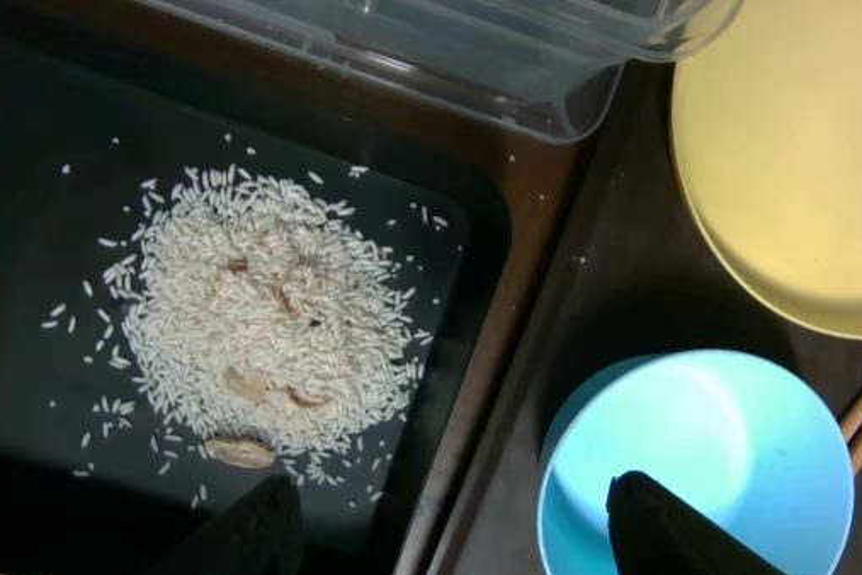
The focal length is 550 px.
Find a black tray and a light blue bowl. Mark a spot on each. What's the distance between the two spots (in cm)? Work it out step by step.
Black tray: at (14, 113), depth ≈ 20.8 cm
Light blue bowl: at (703, 417), depth ≈ 24.2 cm
Difference across the image ≈ 30.3 cm
Depth difference = 24.2 − 20.8 = 3.4 cm
Distance = √(difference across the image² + depth difference²) = √(30.3² + 3.4²) = 30.5 cm
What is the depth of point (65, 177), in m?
0.21
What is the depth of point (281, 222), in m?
0.22
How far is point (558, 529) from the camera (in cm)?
23.2
